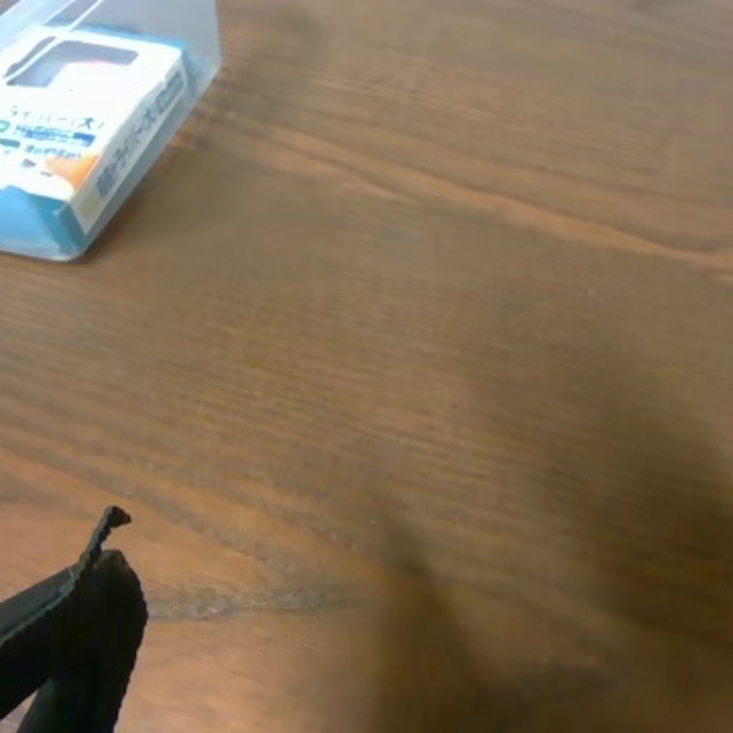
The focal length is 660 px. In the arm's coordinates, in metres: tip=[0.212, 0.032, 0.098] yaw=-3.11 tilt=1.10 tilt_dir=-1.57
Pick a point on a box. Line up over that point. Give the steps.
Box: pixel (41, 123)
Where the gripper would land: below the image
Gap right in the image ≈ -0.171 m
Gap up in the image ≈ 0.219 m
Image right, in the arm's axes = (cos(yaw), sin(yaw)) = (cos(-3.11), sin(-3.11)) = (-1.000, -0.032)
Image up, in the arm's axes = (-sin(yaw), cos(yaw)) = (0.032, -1.000)
Move = gap right * image right + gap up * image up = -0.171 * (-1.000, -0.032) + 0.219 * (0.032, -1.000) = (0.178, -0.214) m
Target = tip + move = (0.212, 0.032) + (0.178, -0.214) = (0.390, -0.182) m
Length of the move = sqrt(0.178^2 + (-0.214)^2) = 0.278 m
Lined up to begin with (within 0.02 m)? 0.278 >= 0.02, so no
